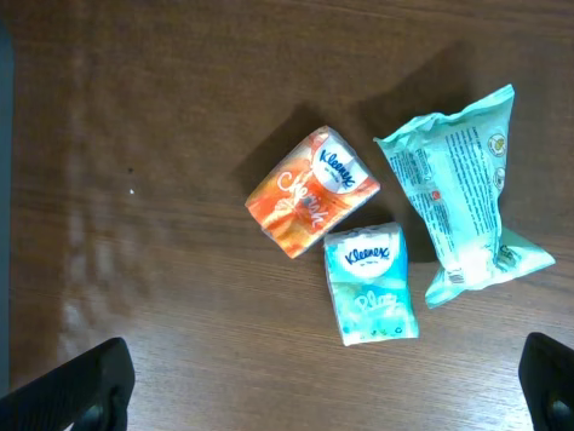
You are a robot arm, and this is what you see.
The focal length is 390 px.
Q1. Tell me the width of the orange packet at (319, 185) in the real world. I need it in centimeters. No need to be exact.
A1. 5 cm.

